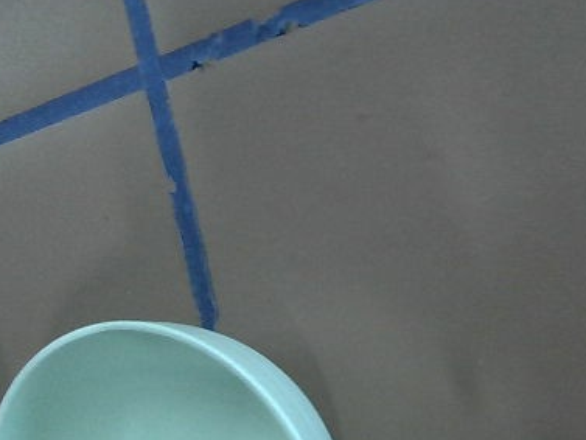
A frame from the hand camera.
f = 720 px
| camera range to the spot at pixel (x=168, y=349) | 253 mm. |
| depth of the spot at pixel (x=224, y=202) | 271 mm. |
| the spot at pixel (x=462, y=170) range from camera | 233 mm. |
| line length the spot at pixel (x=224, y=202) to the spot at pixel (x=168, y=349) | 57 mm. |
